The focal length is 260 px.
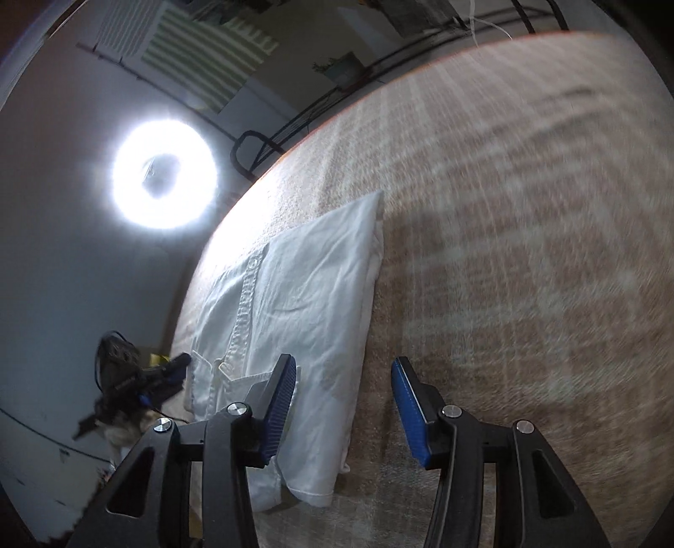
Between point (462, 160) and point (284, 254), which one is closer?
point (462, 160)

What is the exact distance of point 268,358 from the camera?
0.175 m

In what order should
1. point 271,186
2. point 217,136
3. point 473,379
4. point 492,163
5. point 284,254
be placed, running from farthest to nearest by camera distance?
point 217,136, point 271,186, point 284,254, point 492,163, point 473,379

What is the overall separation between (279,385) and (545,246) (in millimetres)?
140

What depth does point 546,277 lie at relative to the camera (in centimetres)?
9.4

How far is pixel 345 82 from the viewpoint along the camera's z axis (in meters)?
0.718

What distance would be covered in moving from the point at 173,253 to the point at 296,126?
2.230 metres

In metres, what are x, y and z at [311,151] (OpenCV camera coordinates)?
(-0.042, -0.220, 0.354)

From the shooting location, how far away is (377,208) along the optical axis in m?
0.172

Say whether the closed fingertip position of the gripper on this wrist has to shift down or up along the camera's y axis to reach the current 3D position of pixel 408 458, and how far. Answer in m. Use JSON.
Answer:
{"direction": "down", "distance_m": 0.042}

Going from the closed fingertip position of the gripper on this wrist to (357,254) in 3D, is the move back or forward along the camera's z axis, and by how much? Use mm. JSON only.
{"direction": "forward", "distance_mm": 30}

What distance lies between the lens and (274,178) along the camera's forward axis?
0.424 m

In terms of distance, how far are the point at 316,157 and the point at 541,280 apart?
1.068 feet

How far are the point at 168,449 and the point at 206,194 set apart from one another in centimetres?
70.6

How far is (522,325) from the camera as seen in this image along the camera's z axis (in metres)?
0.095

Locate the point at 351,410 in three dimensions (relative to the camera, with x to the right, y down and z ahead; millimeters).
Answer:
(7, 61, 129)

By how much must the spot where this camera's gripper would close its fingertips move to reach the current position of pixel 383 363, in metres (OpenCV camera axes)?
(0.024, 0.001, 0.009)

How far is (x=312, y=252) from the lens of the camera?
0.633 ft

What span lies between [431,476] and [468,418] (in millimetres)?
51

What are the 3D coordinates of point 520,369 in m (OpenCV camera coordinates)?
(0.078, 0.032, 0.089)

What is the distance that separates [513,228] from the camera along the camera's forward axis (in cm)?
11.4

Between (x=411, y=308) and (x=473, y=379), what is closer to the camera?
(x=473, y=379)

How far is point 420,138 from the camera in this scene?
19.3 cm

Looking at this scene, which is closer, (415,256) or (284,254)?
(415,256)

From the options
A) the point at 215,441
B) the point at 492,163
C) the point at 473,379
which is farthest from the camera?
the point at 492,163

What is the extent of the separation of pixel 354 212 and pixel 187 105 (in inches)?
49.88

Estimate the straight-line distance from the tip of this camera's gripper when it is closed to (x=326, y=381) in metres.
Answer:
0.014
